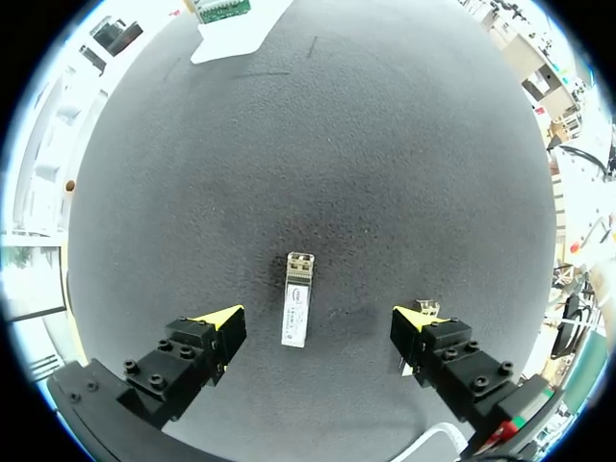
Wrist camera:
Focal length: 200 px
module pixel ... (296, 312)
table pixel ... (385, 144)
